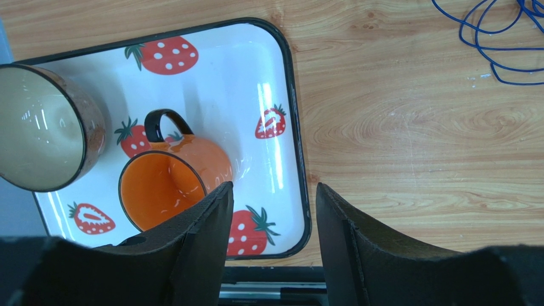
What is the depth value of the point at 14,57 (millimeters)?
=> 331
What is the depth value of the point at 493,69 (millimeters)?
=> 262
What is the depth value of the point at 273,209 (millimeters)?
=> 329
